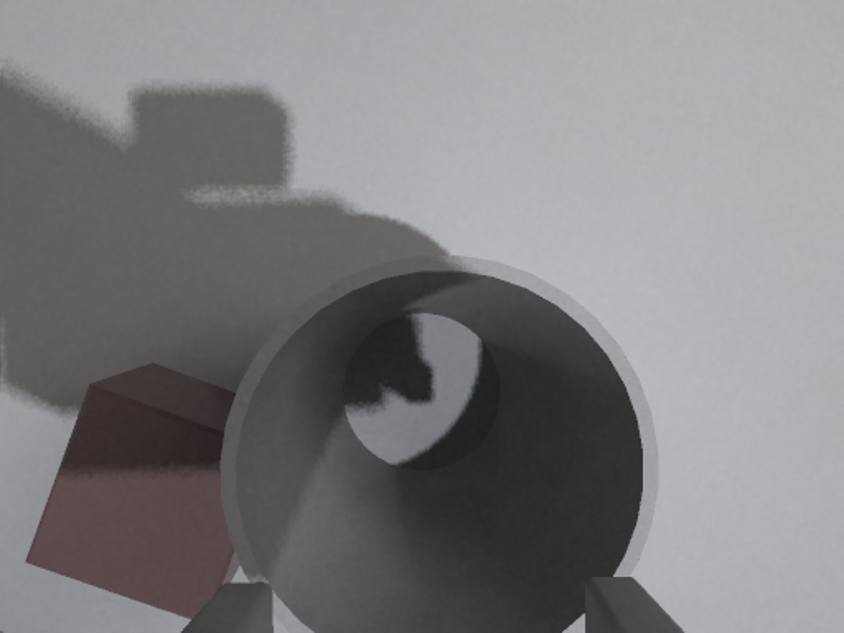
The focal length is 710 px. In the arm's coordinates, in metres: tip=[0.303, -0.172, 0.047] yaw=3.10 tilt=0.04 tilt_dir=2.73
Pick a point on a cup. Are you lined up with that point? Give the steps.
Cup: at (439, 455)
Spot straight below the gripper: (411, 438)
Offset right in the image ≈ 0.009 m
Offset up in the image ≈ -0.006 m
Image right, in the arm's axes = (cos(yaw), sin(yaw)) = (cos(3.10), sin(3.10)) = (-0.999, 0.042)
Image up, in the arm's axes = (-sin(yaw), cos(yaw)) = (-0.042, -0.999)
Move = offset right * image right + offset up * image up = 0.009 * (-0.999, 0.042) + (-0.006) * (-0.042, -0.999) = (-0.009, 0.006) m
New position = tip + move = (0.303, -0.172) + (-0.009, 0.006) = (0.294, -0.166) m
Length of the move = sqrt((-0.009)^2 + 0.006^2) = 0.011 m
Lined up (within 0.02 m)? 0.011 < 0.02, so yes
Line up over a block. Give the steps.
Block: at (142, 492)
Spot straight below the gripper: (411, 438)
Offset right in the image ≈ -0.074 m
Offset up in the image ≈ -0.002 m
Image right, in the arm's axes = (cos(yaw), sin(yaw)) = (cos(3.10), sin(3.10)) = (-0.999, 0.042)
Image up, in the arm's axes = (-sin(yaw), cos(yaw)) = (-0.042, -0.999)
Move = offset right * image right + offset up * image up = -0.074 * (-0.999, 0.042) + (-0.002) * (-0.042, -0.999) = (0.074, -0.001) m
New position = tip + move = (0.303, -0.172) + (0.074, -0.001) = (0.377, -0.173) m
Length of the move = sqrt(0.074^2 + (-0.001)^2) = 0.074 m
Lined up before the move (within 0.02 m)? 0.074 >= 0.02, so no
